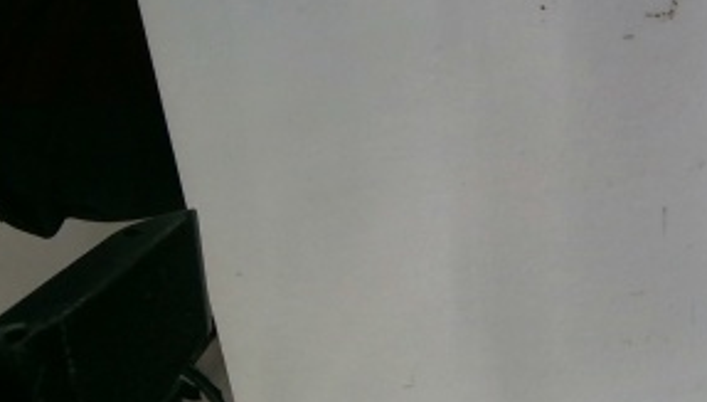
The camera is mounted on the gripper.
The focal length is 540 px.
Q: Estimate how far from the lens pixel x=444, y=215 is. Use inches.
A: 10.3 inches
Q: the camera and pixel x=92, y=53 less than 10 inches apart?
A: No
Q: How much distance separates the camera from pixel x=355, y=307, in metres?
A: 0.282 metres
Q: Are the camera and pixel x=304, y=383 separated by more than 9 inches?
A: Yes
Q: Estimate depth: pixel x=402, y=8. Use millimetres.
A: 243 millimetres
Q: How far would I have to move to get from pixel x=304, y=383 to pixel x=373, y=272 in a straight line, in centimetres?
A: 7.6 centimetres
